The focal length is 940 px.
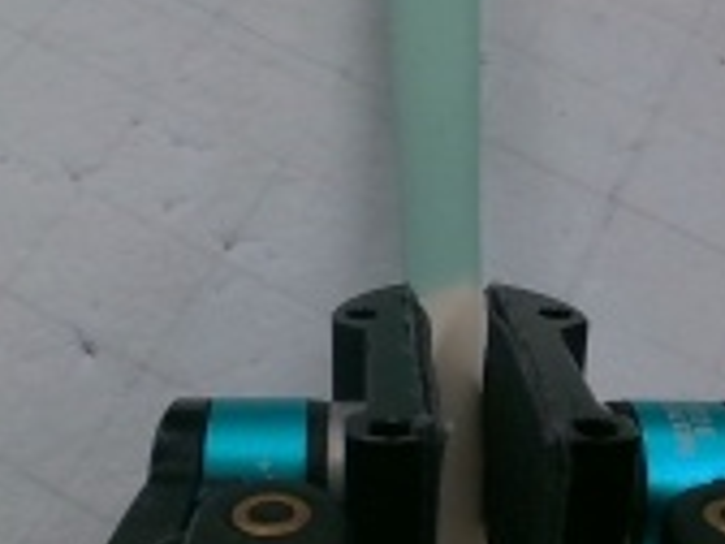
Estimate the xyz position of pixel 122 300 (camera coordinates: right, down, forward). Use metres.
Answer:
(-0.034, 0.004, 0.134)

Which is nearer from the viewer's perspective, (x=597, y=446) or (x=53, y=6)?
(x=597, y=446)

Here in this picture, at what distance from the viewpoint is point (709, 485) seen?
0.073 meters

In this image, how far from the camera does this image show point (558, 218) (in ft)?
0.478

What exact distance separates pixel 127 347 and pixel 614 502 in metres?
0.078

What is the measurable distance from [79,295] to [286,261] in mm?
30

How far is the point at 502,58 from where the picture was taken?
16.0 centimetres

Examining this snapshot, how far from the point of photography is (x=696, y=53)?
163 millimetres

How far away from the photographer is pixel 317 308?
5.34 inches

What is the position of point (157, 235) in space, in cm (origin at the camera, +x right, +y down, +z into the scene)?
(-3.0, -0.5, 13.9)

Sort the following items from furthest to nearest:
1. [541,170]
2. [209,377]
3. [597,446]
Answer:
[541,170]
[209,377]
[597,446]

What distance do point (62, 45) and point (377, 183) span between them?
57 millimetres

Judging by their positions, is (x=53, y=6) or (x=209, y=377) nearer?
(x=209, y=377)

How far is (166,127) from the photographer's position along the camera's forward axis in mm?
148

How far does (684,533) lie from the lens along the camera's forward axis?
0.220 ft

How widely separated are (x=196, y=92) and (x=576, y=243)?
0.065m

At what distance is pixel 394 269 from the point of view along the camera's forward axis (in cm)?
13.9

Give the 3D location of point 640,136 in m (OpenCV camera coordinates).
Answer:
(0.045, -0.022, 0.154)

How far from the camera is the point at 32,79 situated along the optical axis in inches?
5.94

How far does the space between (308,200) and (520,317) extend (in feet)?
0.182

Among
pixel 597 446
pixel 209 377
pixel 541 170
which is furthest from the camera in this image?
pixel 541 170

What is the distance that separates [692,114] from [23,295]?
110 mm
